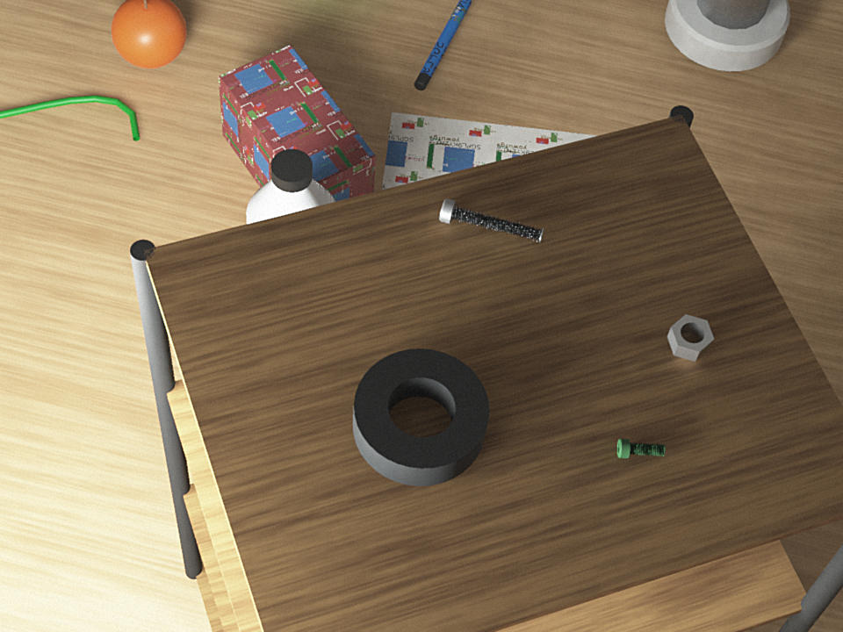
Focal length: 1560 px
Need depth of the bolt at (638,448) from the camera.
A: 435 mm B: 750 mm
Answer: B
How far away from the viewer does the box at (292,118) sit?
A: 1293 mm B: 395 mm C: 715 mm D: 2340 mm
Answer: A
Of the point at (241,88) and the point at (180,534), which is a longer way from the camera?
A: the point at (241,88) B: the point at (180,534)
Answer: A
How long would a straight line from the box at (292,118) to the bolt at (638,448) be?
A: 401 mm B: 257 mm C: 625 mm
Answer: C
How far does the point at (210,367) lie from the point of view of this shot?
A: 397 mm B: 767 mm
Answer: B
